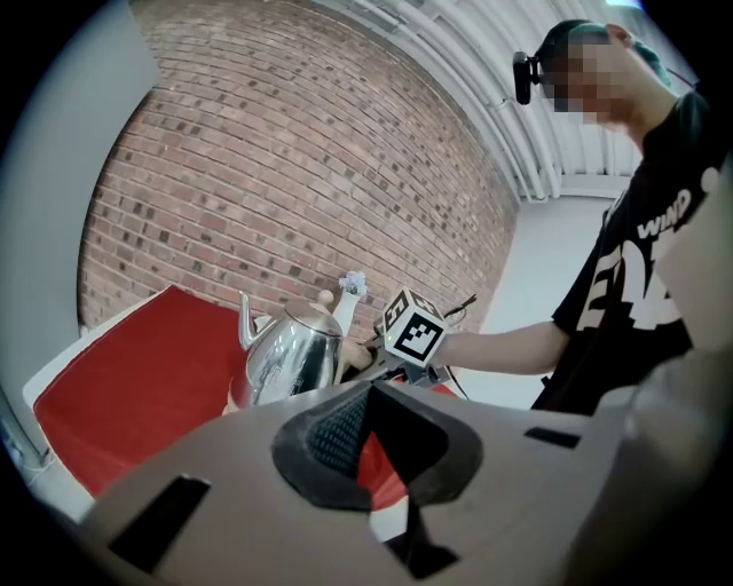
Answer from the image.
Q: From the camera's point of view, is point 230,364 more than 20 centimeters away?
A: yes
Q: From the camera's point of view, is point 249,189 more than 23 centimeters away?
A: yes
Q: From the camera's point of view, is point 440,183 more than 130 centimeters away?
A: no
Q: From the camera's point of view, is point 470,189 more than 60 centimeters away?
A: yes
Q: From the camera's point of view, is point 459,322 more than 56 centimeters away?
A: yes
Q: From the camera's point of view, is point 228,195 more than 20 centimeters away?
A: yes
